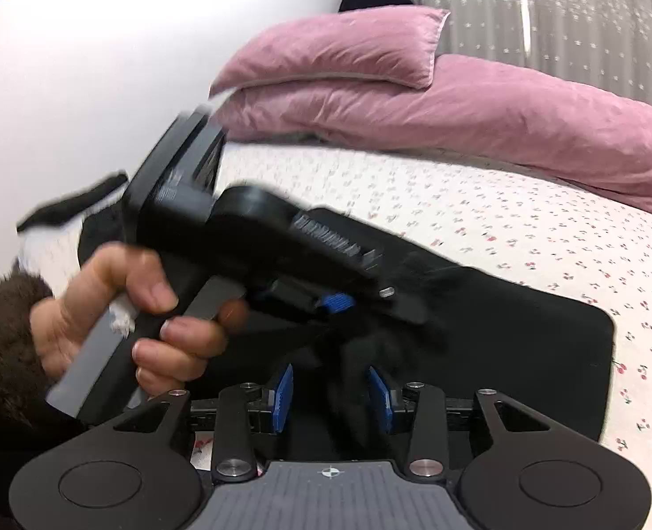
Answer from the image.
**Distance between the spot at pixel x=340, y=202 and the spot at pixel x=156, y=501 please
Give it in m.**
Somewhere around 0.481 m.

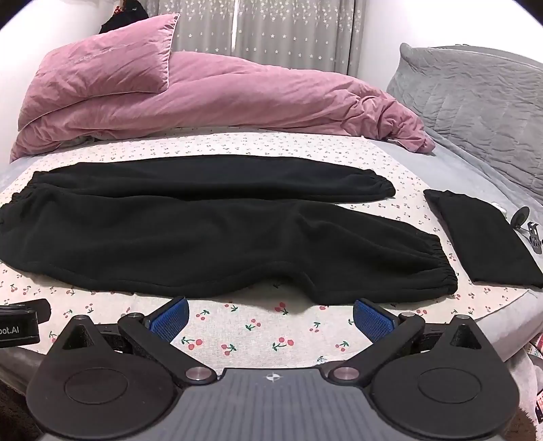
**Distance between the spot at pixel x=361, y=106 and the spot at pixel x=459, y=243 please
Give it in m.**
Somewhere around 0.730 m.

